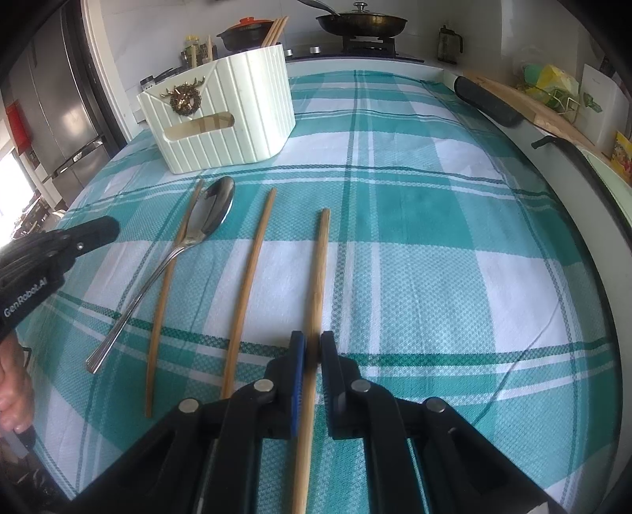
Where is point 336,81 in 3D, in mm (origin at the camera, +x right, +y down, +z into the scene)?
(59, -459, 446)

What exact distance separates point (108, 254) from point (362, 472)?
29.1 centimetres

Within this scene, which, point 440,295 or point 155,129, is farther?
point 155,129

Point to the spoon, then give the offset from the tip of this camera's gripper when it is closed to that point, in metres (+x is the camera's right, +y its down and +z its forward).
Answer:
(213, 210), offset (-0.079, -0.087, 0.048)

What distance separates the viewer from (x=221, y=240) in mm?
178

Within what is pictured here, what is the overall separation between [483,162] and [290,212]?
0.23 m

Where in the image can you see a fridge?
(67, 119)

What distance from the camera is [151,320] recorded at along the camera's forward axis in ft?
0.47

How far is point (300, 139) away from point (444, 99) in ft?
1.20

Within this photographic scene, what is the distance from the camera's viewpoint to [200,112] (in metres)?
0.19

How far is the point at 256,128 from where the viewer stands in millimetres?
207

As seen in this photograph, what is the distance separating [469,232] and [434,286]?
62mm

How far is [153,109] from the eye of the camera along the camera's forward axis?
17.8cm

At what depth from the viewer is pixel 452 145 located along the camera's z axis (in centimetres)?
22.7

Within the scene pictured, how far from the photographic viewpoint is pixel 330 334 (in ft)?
0.38

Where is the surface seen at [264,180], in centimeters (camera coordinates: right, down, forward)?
(-4.6, -8.8, 21.6)

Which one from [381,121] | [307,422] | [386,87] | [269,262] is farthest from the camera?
[386,87]

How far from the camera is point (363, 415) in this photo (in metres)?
0.07

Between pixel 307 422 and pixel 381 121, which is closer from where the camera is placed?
pixel 307 422
